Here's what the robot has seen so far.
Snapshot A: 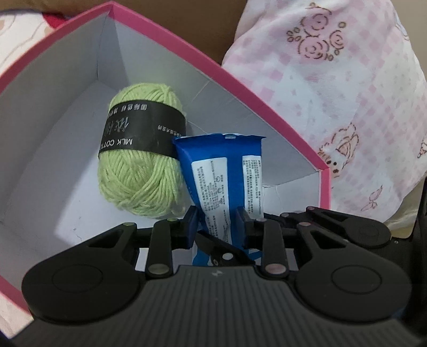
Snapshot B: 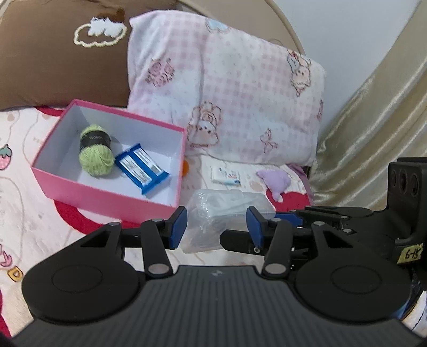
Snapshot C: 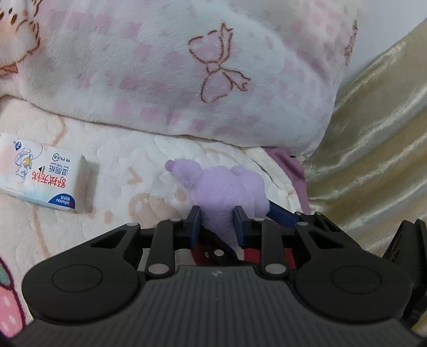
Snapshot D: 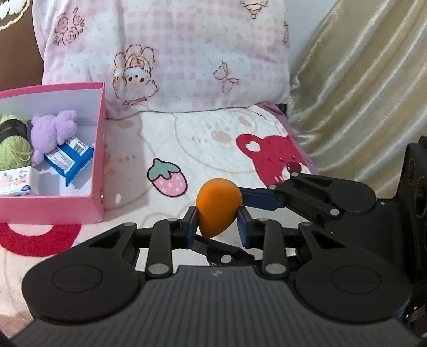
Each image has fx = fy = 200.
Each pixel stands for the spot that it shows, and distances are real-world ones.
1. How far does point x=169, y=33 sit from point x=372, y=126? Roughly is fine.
0.71 m.
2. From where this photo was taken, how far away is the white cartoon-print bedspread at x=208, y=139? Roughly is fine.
0.43 m.
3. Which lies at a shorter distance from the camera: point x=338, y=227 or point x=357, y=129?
Point x=338, y=227.
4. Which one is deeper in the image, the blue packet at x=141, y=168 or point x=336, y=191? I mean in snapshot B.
Point x=336, y=191.
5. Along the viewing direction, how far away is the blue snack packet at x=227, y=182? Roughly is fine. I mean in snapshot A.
0.16 m.
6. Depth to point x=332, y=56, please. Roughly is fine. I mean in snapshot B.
0.64 m.
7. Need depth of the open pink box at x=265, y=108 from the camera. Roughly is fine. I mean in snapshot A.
0.17 m.
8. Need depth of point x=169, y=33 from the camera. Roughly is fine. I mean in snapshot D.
0.34 m.
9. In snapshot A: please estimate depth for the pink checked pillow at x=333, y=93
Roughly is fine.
0.21 m.
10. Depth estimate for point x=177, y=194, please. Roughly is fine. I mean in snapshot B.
0.34 m.
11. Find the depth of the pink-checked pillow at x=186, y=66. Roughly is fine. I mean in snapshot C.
0.15 m.
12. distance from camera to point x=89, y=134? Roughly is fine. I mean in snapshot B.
0.37 m.
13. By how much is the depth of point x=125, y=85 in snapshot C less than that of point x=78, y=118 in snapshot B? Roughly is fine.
0.25 m.
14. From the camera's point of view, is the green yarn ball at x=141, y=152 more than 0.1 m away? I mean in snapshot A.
Yes.
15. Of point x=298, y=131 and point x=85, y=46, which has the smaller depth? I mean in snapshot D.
Point x=85, y=46.
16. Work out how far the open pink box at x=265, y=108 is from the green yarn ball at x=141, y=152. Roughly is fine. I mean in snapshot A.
0.11 m.
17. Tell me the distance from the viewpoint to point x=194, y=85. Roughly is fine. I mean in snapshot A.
0.17 m.
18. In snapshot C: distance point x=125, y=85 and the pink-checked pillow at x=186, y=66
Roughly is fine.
0.06 m.
